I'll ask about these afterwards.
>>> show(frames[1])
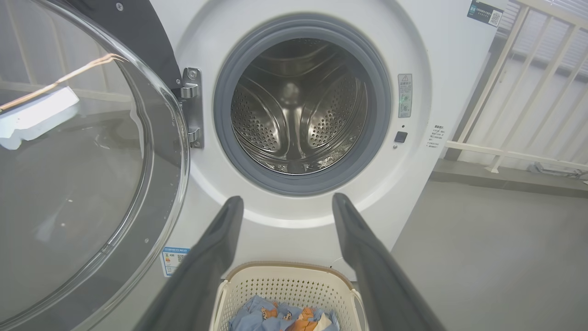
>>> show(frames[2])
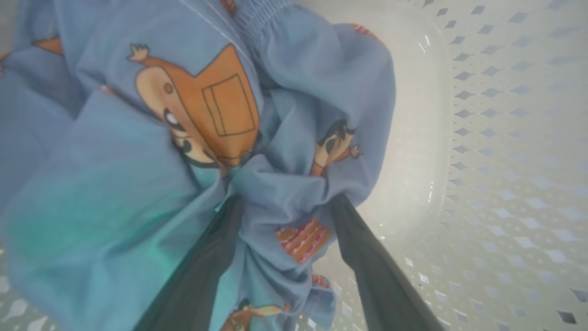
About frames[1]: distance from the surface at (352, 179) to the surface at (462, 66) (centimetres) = 28.4
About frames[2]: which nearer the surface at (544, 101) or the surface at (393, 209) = surface at (544, 101)
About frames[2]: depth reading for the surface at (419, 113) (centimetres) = 17.7
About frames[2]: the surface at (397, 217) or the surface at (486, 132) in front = surface at (486, 132)
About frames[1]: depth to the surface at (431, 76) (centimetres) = 38.2
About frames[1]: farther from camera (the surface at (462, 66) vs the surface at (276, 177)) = surface at (276, 177)
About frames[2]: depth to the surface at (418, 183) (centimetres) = 19.9
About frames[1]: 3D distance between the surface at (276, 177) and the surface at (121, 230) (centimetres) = 29.3
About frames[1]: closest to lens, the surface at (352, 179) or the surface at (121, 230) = surface at (121, 230)
